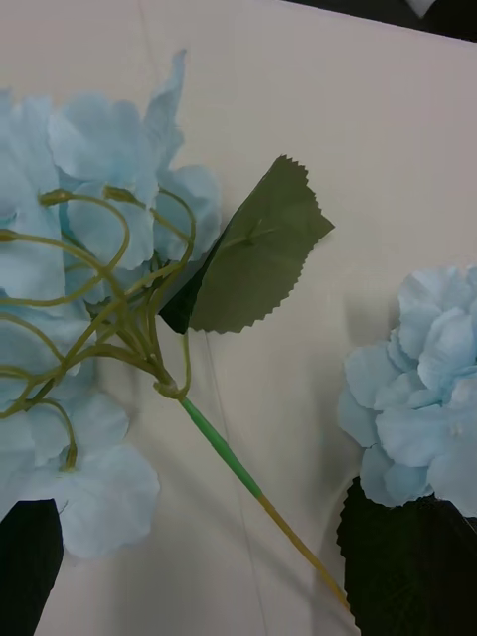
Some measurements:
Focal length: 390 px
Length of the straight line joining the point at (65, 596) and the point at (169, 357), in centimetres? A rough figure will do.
About 10cm apart.

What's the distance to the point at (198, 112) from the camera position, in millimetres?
214mm.

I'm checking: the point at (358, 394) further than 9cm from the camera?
Yes

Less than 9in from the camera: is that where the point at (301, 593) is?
Yes

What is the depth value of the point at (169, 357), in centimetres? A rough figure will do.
17cm, roughly.

